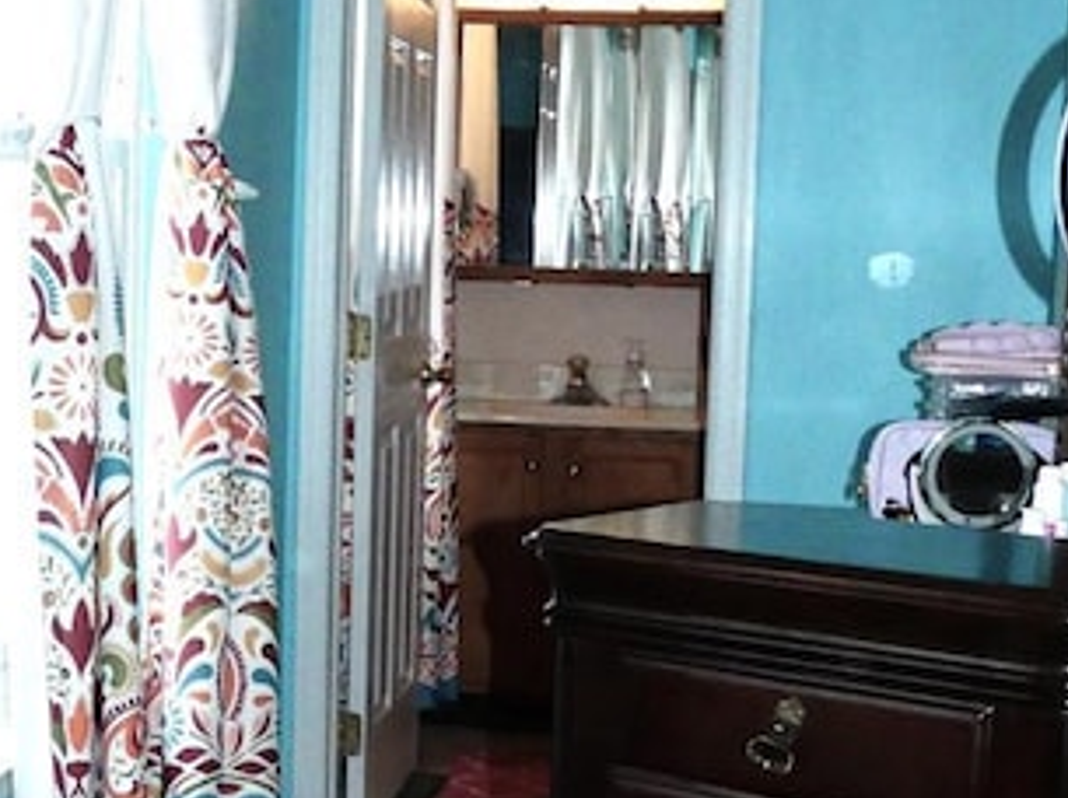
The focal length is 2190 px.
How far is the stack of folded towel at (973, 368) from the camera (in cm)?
327.1
